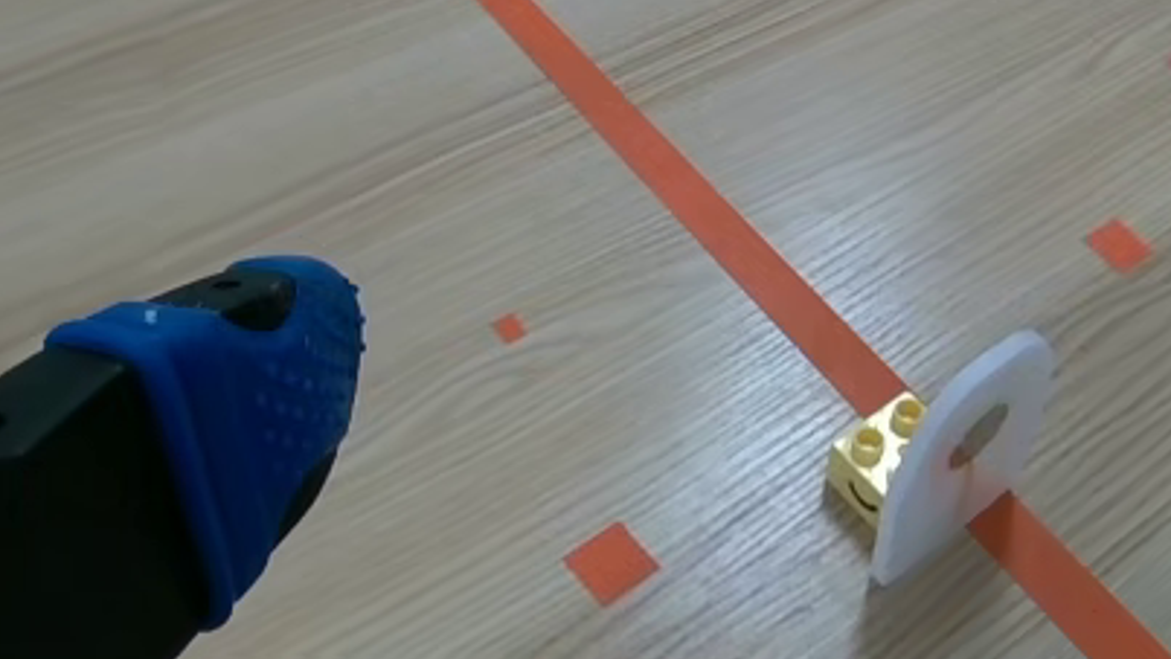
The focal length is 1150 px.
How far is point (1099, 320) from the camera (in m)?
0.379
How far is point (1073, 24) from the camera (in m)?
0.476
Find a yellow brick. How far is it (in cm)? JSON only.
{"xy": [858, 468], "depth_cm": 32.6}
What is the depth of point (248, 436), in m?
0.095
